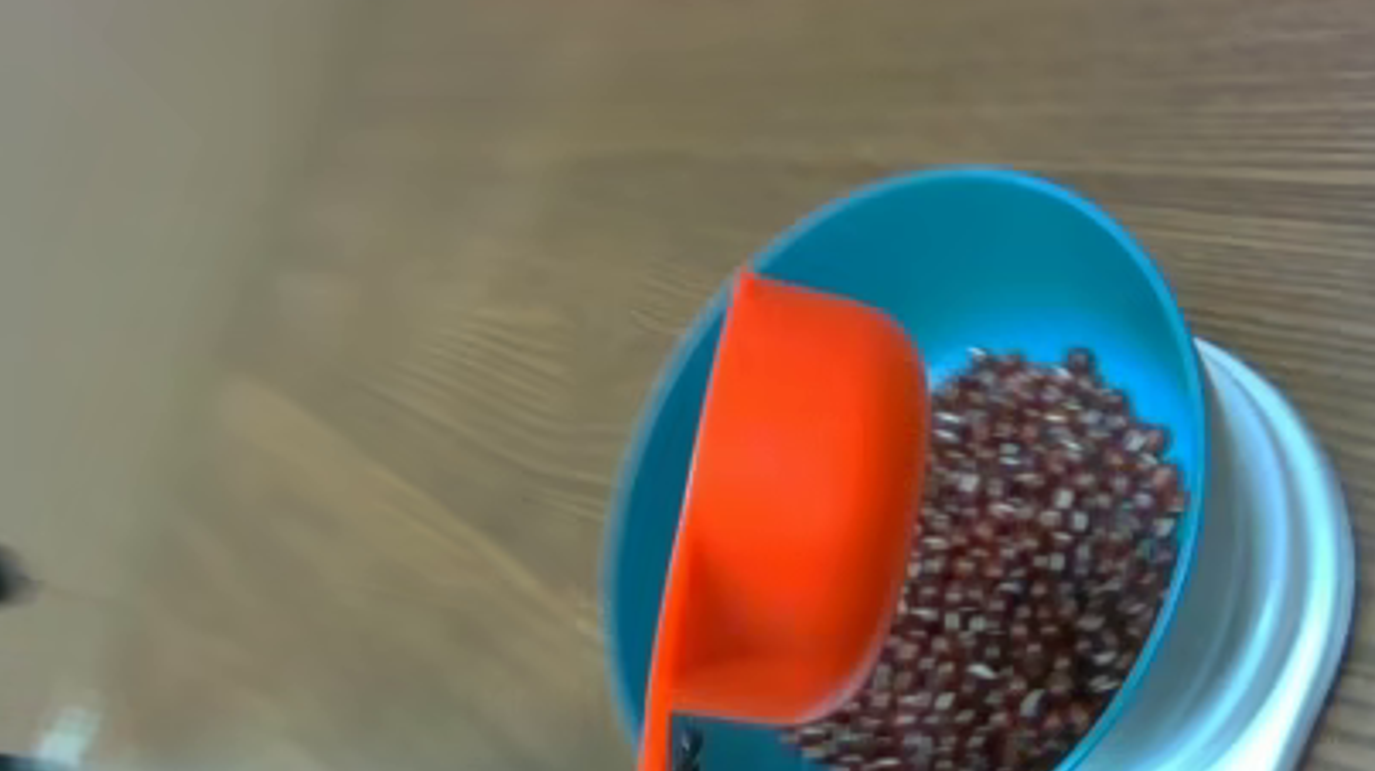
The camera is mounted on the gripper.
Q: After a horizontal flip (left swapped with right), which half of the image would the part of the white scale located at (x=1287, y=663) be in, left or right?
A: left
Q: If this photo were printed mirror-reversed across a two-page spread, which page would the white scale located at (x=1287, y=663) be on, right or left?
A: left
